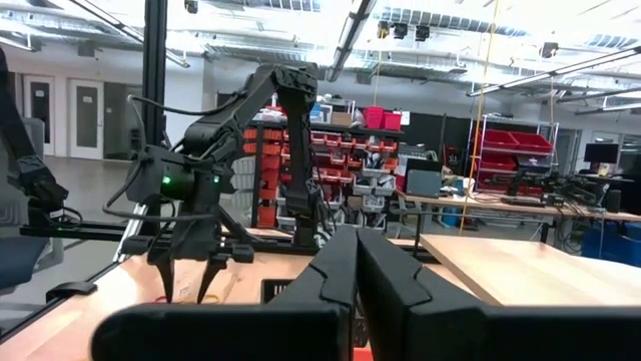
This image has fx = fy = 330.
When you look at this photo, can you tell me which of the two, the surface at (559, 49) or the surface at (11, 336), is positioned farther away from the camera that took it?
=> surface at (559, 49)
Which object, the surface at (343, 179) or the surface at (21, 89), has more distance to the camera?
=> surface at (21, 89)
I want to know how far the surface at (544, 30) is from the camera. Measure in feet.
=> 11.7
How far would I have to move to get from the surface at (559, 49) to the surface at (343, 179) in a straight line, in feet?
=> 11.0
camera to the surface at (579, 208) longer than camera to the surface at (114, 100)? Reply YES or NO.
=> NO
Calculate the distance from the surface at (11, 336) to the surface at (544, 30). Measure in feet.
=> 15.4
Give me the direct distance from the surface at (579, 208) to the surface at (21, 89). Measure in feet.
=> 20.6
